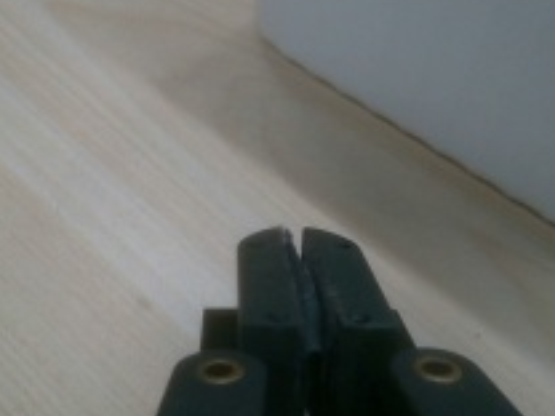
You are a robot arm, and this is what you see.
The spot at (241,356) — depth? Roughly 74 millimeters.
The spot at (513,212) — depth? Roughly 156 millimeters.
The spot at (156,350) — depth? Roughly 133 millimeters.
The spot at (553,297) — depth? Roughly 143 millimeters.
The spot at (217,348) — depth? Roughly 83 millimeters.
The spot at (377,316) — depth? Roughly 81 millimeters.
